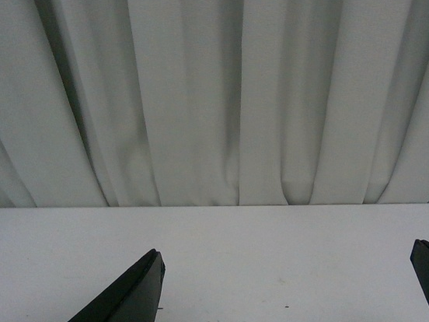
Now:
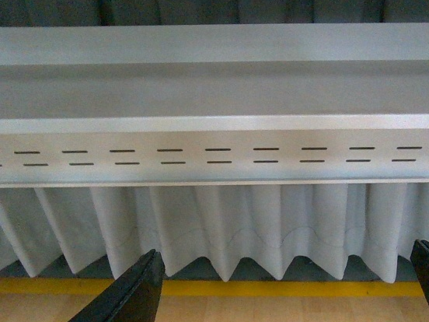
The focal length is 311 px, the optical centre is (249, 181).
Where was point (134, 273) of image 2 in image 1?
on the gripper
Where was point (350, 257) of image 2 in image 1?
hidden
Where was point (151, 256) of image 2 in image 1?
on the gripper
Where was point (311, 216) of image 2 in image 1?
hidden
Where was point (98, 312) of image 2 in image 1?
on the gripper
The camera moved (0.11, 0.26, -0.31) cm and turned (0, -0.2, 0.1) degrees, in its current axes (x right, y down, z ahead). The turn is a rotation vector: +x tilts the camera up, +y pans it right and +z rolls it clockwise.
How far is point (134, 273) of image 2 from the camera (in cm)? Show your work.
Match in image 1: it moves with the camera, so can't triangulate
Depth ≈ 8.5 cm
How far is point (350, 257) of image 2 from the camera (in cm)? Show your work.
Match in image 1: hidden, so can't triangulate
Depth ≈ 78.5 cm
